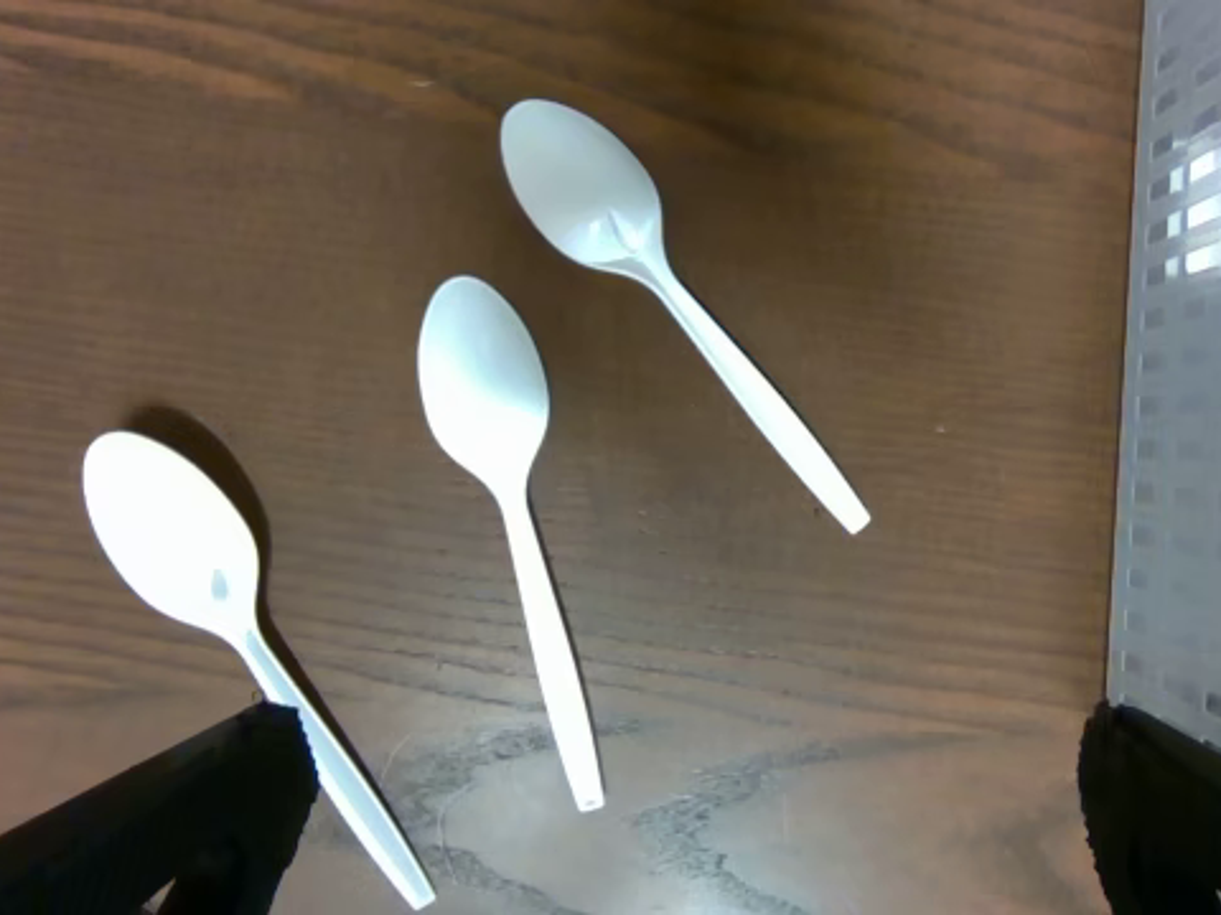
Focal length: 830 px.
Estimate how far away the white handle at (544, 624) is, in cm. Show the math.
Physical size ≈ 10.1 cm
Endpoints: (511, 497), (593, 809)
Size in pixels = √((593 − 511)² + (809 − 497)²) = 323 px
Depth = focal length × physical size / size in pixels = 830 × 10.1 / 323 = 26.0 cm
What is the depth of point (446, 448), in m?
0.251
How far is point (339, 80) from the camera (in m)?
0.247
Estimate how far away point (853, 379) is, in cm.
26.2
